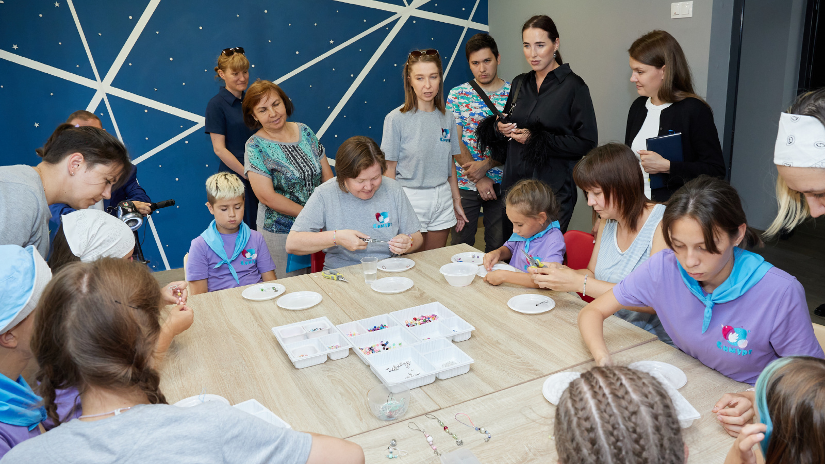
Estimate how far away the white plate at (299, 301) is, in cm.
219.5
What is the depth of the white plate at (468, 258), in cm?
261.1
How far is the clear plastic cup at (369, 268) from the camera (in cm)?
235.2
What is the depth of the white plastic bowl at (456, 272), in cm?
234.6
